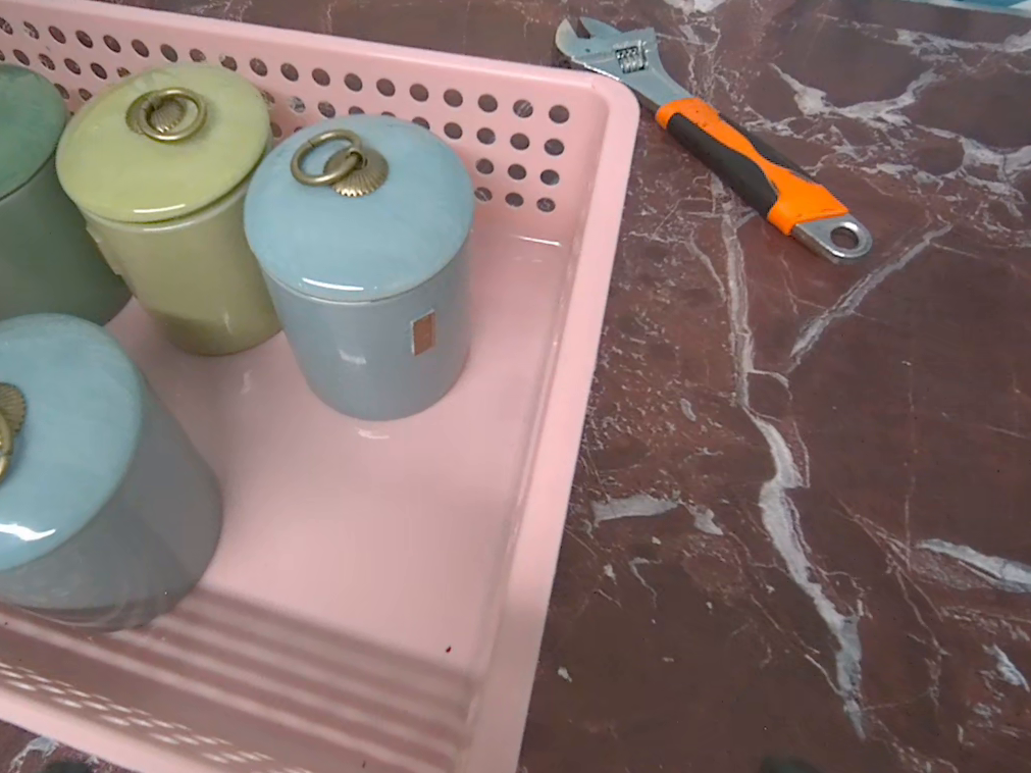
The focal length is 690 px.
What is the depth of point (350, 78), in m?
0.29
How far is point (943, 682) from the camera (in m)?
0.24
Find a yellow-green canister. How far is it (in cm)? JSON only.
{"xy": [161, 150], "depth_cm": 24.2}
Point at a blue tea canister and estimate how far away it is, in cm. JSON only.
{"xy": [45, 485], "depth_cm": 19.2}
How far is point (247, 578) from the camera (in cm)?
26.9
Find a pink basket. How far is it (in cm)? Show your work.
Pixel: (324, 694)
Opposite edges: (1, 718), (266, 28)
Size in the image = sqrt((266 - 1)^2 + (718 - 28)^2) = 739 px
Physical size: about 25.6 cm
Depth = focal length * physical size / size in the image = 690 * 25.6 / 739 = 23.9 cm
